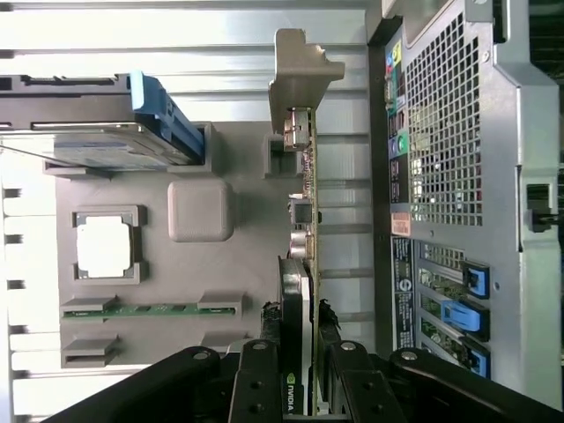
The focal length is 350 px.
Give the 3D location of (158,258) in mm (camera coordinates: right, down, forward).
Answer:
(-106, 37, 298)

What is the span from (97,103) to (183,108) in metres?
0.163

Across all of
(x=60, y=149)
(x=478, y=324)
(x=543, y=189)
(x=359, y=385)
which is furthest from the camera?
(x=60, y=149)

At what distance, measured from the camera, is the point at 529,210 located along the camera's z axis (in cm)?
14.1

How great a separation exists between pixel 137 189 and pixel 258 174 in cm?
10.4

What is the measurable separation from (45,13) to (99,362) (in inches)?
11.84

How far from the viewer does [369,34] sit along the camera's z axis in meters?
0.284

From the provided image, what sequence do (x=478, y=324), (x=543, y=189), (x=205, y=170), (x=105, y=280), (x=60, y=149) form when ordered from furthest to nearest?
(x=105, y=280) > (x=205, y=170) > (x=60, y=149) > (x=478, y=324) > (x=543, y=189)

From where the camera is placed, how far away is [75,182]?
0.959ft

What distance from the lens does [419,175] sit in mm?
235

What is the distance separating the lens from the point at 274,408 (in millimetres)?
74

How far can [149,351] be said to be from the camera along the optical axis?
0.298m

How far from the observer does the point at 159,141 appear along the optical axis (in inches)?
7.12

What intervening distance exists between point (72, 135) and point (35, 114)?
0.65 inches

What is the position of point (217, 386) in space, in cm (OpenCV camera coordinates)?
(-1.8, 4.8, 9.6)

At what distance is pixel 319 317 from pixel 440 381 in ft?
0.185

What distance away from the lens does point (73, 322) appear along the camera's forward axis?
0.295 m

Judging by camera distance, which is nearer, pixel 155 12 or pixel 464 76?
pixel 464 76

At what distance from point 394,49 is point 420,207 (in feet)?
0.422

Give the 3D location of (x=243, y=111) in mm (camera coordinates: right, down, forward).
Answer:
(-33, -91, 304)

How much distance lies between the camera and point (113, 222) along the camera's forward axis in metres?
0.281

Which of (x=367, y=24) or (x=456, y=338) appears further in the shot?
(x=367, y=24)

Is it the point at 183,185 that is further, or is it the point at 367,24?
the point at 367,24
